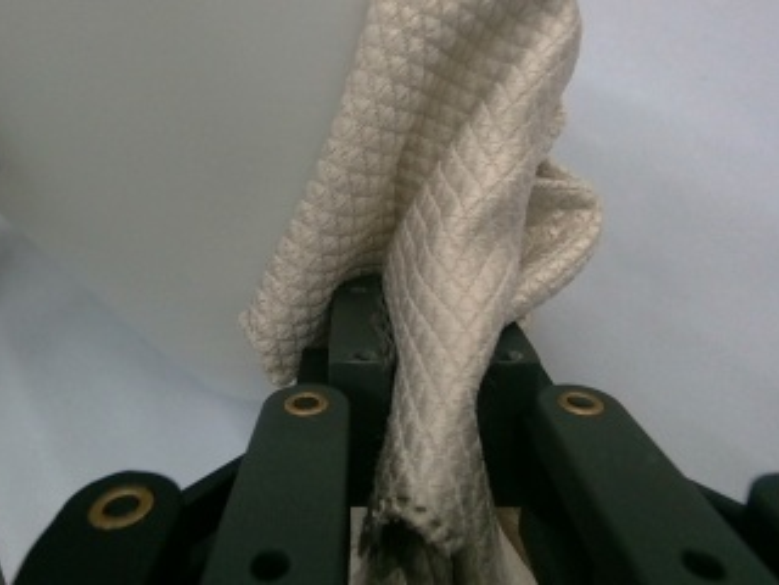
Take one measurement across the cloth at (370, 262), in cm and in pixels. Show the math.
Physical size ≈ 4.4 cm
Edges: (284, 238), (532, 309)
Apparent size = √((532 - 284)² + (309 - 238)²) = 258 px
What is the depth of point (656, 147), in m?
0.152
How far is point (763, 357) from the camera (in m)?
0.116
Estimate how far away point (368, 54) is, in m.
0.076
